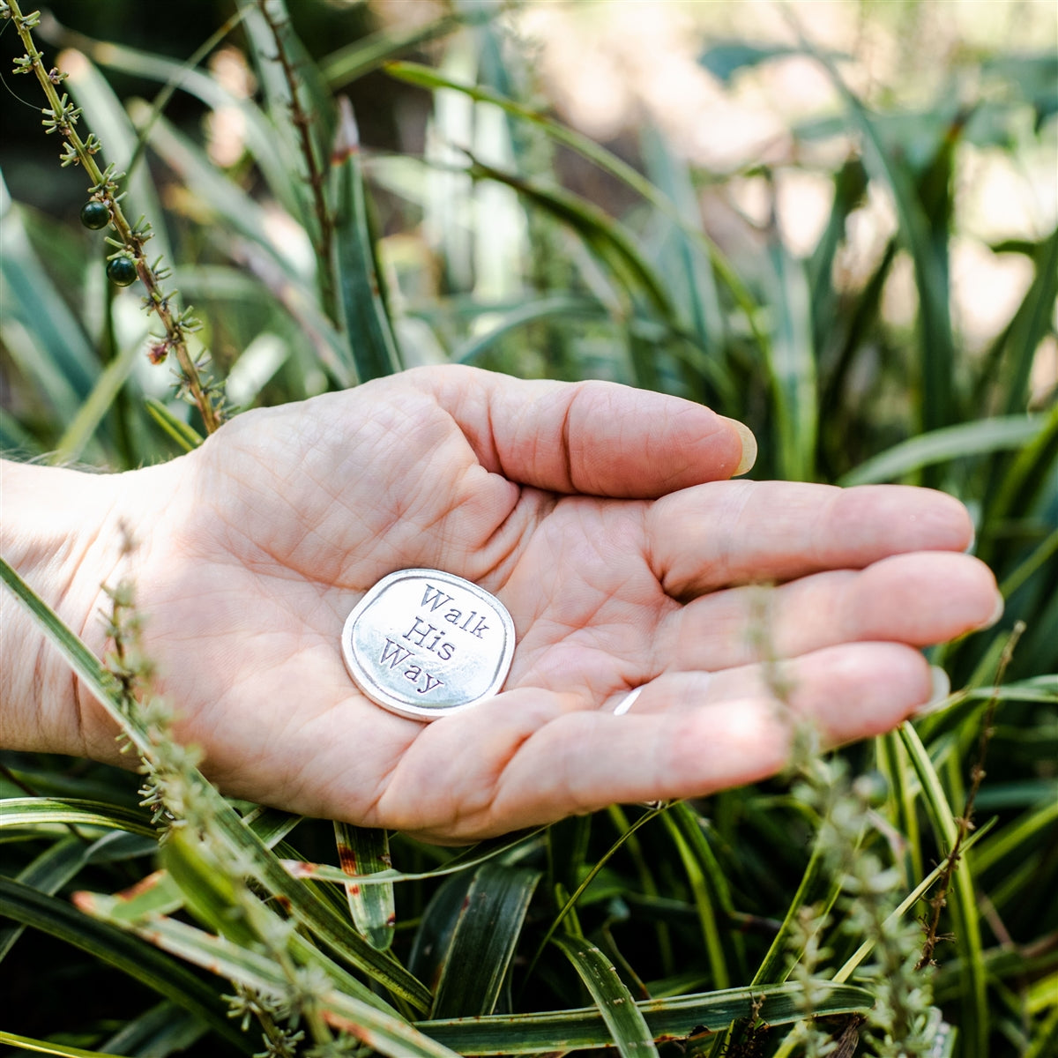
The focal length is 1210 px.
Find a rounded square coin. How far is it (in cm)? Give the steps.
Location: (428, 644)
Edges: (342, 641), (513, 645)
Size in the image = sqrt((513 - 342)^2 + (645 - 641)^2) = 171 px
Actual size: about 3.1 cm
Depth = focal length * actual size / size in the image = 1210 * 3.1 / 171 = 21.9 cm
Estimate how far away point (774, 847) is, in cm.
27.3
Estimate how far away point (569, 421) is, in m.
0.217
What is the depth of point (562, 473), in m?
0.225
